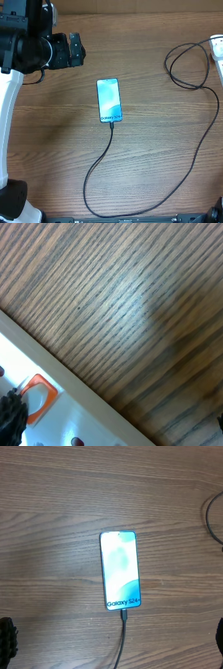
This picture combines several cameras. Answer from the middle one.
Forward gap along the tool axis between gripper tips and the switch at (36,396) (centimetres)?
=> 0.7 centimetres
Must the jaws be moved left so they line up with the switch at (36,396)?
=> yes
